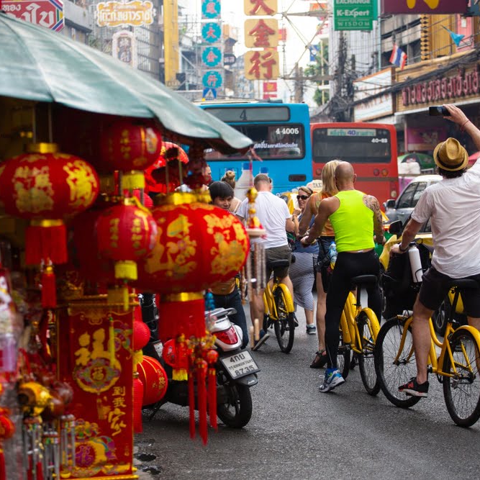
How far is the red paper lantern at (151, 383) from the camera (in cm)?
602.7
